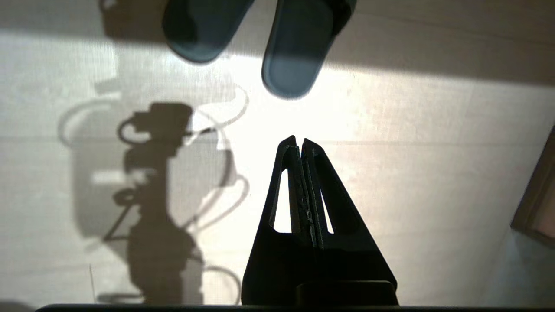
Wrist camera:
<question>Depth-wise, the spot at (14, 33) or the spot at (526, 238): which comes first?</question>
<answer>The spot at (14, 33)</answer>
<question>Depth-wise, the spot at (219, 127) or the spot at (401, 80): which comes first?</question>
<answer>The spot at (219, 127)</answer>
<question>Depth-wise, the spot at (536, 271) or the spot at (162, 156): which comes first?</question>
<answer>The spot at (162, 156)</answer>
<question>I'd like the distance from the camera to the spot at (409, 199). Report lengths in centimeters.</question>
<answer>55.3 cm</answer>
